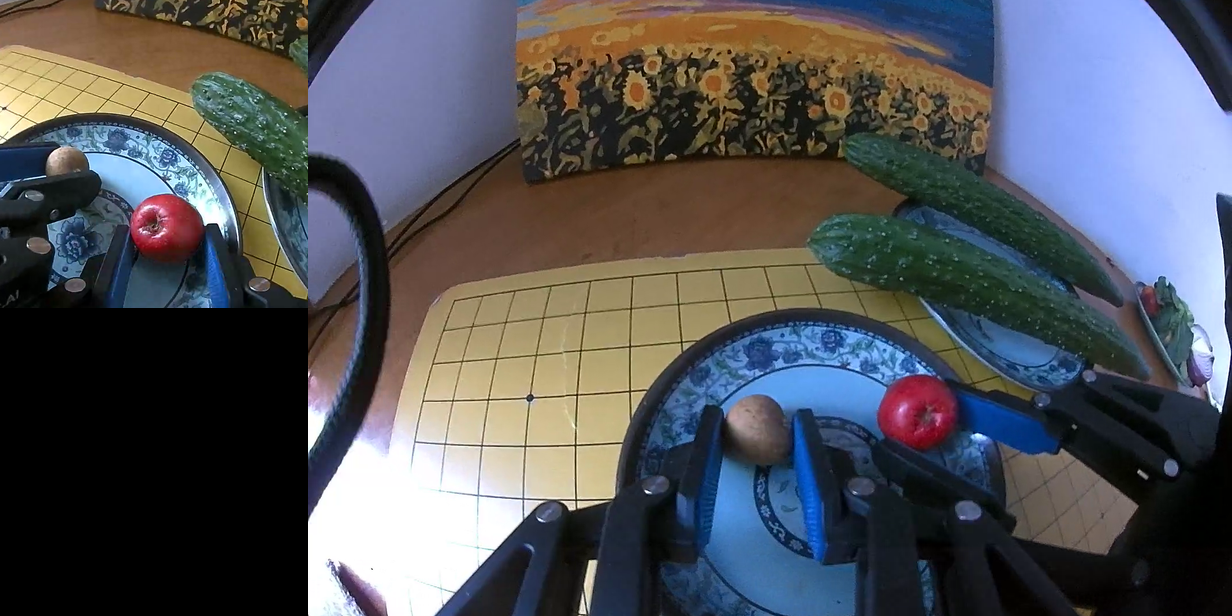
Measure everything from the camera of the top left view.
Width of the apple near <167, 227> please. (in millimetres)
31mm.

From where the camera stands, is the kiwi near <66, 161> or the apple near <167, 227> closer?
The apple.

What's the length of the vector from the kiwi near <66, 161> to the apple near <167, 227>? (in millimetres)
62mm.

